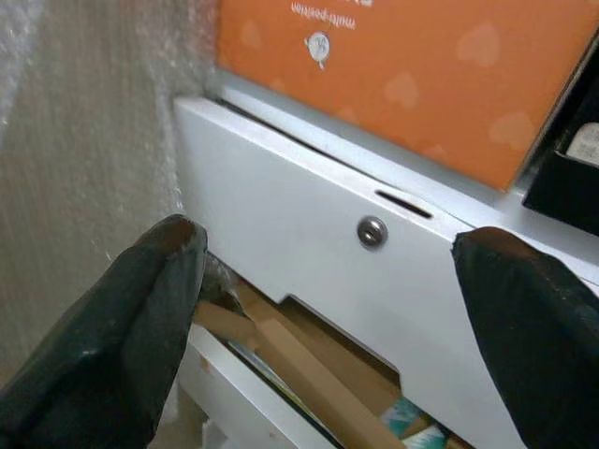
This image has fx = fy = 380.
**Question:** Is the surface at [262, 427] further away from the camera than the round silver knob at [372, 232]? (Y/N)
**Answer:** Y

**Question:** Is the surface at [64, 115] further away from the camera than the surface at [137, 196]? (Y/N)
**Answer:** N

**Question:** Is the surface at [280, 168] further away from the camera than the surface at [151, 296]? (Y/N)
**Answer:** Y

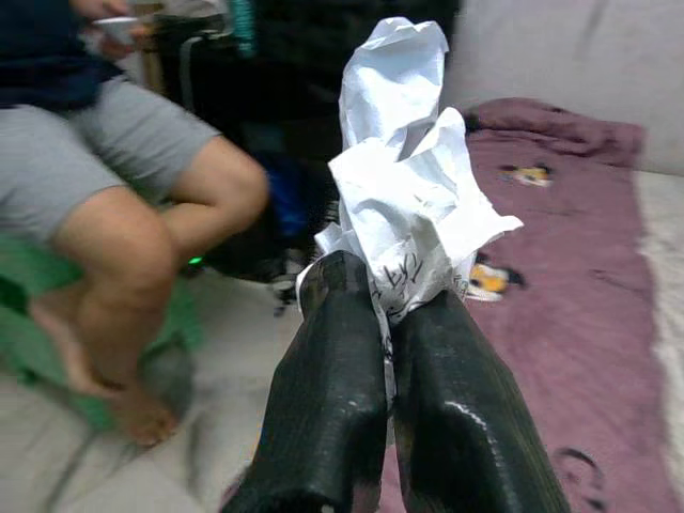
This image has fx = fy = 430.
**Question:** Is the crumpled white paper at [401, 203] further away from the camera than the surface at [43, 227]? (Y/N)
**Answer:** N

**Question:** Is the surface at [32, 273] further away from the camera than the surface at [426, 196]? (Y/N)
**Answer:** Y

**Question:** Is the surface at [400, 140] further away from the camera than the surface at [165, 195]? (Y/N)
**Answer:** N

